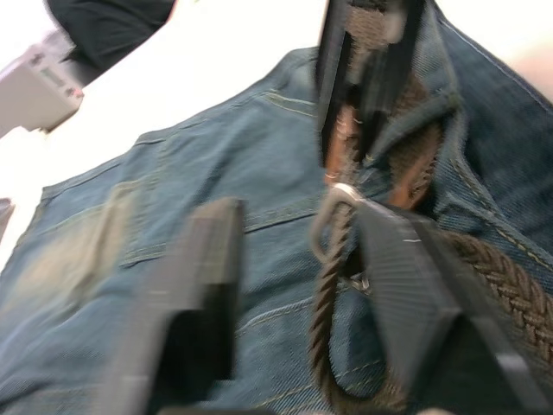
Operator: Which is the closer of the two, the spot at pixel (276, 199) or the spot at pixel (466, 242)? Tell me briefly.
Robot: the spot at pixel (466, 242)
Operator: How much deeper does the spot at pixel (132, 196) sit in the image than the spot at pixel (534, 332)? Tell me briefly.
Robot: My estimate is 9.7 inches.
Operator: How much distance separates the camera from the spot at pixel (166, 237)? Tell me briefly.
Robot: That's 10.6 inches.
